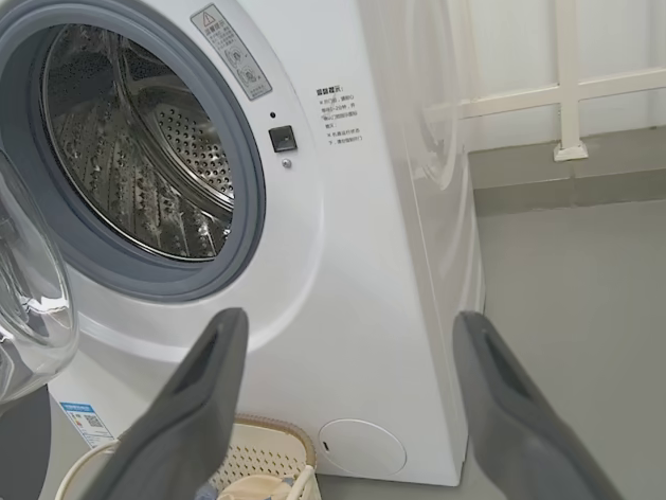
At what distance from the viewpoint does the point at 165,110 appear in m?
0.80

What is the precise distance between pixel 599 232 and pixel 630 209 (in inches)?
4.32

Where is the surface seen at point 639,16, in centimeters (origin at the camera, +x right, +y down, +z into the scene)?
(63.5, -48.5, 106.7)

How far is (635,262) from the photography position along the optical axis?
3.040 feet

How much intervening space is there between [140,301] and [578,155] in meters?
0.99

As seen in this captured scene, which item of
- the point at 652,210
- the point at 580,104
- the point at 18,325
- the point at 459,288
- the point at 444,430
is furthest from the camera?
the point at 580,104

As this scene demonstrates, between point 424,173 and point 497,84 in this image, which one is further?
point 497,84

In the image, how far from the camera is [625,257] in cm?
94.1

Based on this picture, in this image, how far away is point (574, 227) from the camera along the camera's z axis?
1.07 metres

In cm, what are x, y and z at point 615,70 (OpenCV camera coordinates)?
(61.8, -39.3, 113.3)

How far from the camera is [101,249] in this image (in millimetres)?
622

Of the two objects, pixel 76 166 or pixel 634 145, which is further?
pixel 634 145

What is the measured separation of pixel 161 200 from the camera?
73.8 cm

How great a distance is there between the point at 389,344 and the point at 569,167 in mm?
828

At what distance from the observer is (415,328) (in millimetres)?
501

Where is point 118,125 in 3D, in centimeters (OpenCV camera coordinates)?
(-30.8, -17.8, 74.4)

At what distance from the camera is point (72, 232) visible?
0.61m

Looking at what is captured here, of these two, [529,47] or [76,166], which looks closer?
[76,166]

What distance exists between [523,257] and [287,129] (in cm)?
71.4

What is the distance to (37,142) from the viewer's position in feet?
1.94

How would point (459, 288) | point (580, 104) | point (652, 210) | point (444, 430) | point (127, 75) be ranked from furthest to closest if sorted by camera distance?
point (580, 104), point (652, 210), point (127, 75), point (459, 288), point (444, 430)

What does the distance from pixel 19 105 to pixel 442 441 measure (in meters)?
0.58

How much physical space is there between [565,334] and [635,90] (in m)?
0.62
